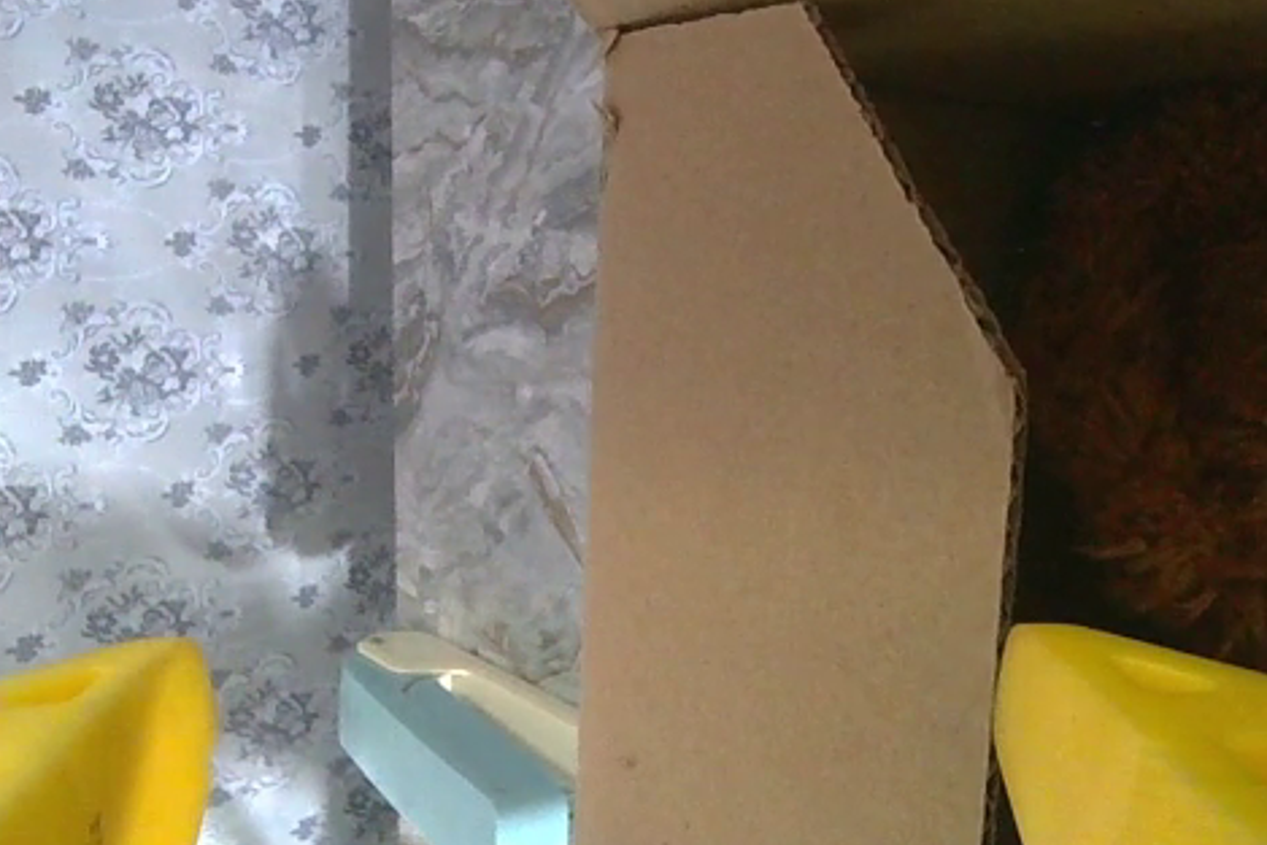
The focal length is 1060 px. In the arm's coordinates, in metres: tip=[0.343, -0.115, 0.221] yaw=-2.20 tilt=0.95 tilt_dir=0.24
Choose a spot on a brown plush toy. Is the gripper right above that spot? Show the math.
Brown plush toy: at (1179, 217)
Going straight down, the gripper lands at: (800, 641)
Error right in the image ≈ 0.014 m
Error up in the image ≈ 0.054 m
Image right, in the arm's axes = (cos(yaw), sin(yaw)) = (cos(-2.20), sin(-2.20)) = (-0.589, -0.808)
Image up, in the arm's axes = (-sin(yaw), cos(yaw)) = (0.808, -0.589)
Move = error right × image right + error up × image up = 0.014 × (-0.589, -0.808) + 0.054 × (0.808, -0.589) = (0.035, -0.043) m
New position = tip + move = (0.343, -0.115) + (0.035, -0.043) = (0.378, -0.158) m
Distance to move = √(0.035² + (-0.043)²) = 0.055 m
Lined up (within 0.02 m)? 0.055 ≥ 0.02, so no
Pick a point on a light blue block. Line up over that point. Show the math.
Light blue block: at (476, 792)
Going straight down, the gripper lands at: (800, 641)
Error right in the image ≈ -0.212 m
Error up in the image ≈ -0.098 m
Image right, in the arm's axes = (cos(yaw), sin(yaw)) = (cos(-2.20), sin(-2.20)) = (-0.589, -0.808)
Image up, in the arm's axes = (-sin(yaw), cos(yaw)) = (0.808, -0.589)
Move = error right × image right + error up × image up = -0.212 × (-0.589, -0.808) + (-0.098) × (0.808, -0.589) = (0.046, 0.229) m
New position = tip + move = (0.343, -0.115) + (0.046, 0.229) = (0.389, 0.114) m
Distance to move = √(0.046² + 0.229²) = 0.234 m
Already lined up (within 0.02 m)? 0.234 ≥ 0.02, so no
